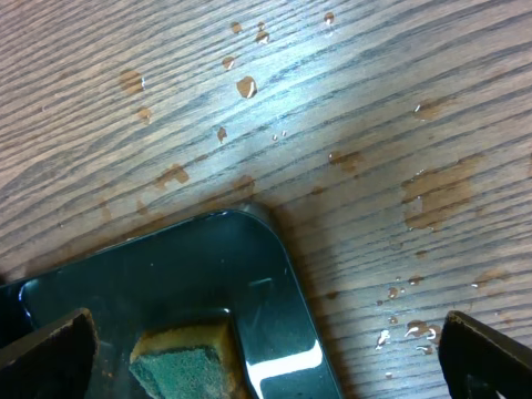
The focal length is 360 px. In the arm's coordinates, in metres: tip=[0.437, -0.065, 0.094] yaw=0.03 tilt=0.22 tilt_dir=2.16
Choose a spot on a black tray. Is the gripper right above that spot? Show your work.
Black tray: pixel (206, 269)
Where the gripper would land: (290, 218)
Gap right in the image: about -0.046 m
Gap up in the image: about -0.033 m
Image right, in the arm's axes = (cos(yaw), sin(yaw)) = (cos(0.03), sin(0.03)) = (1.000, 0.030)
Image up, in the arm's axes = (-sin(yaw), cos(yaw)) = (-0.030, 1.000)
Move = gap right * image right + gap up * image up = -0.046 * (1.000, 0.030) + (-0.033) * (-0.030, 1.000) = (-0.045, -0.034) m
Target = tip + move = (0.437, -0.065) + (-0.045, -0.034) = (0.392, -0.099) m
Distance to move = sqrt((-0.045)^2 + (-0.034)^2) = 0.056 m
Lined up (within 0.02 m)? 0.056 >= 0.02, so no
